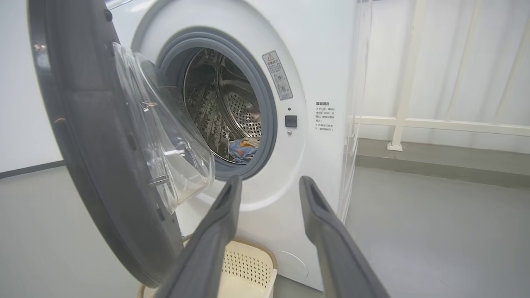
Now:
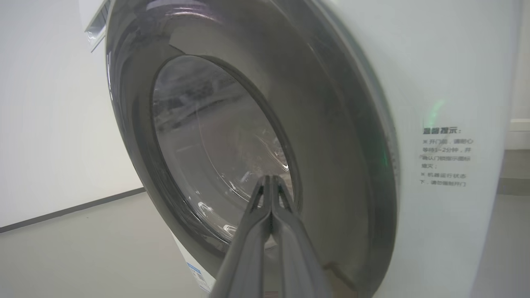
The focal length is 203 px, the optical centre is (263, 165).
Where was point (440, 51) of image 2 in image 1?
[324, 66]
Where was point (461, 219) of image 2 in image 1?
[331, 148]
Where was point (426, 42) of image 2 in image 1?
[319, 61]
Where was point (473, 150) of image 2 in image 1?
[335, 113]
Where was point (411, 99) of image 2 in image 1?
[312, 86]
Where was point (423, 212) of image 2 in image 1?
[316, 146]
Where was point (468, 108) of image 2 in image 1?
[333, 93]
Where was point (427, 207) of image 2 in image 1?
[317, 143]
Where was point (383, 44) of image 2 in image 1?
[302, 58]
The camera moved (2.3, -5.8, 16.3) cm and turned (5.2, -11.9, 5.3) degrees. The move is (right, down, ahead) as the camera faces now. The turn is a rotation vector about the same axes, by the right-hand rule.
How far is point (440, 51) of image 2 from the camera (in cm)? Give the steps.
In image 1: (324, 66)
Lens distortion: too large to triangulate
Depth ≈ 12.6 cm
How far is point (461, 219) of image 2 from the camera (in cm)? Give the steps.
In image 1: (331, 148)
Lens distortion: too large to triangulate
Depth ≈ 16.0 cm
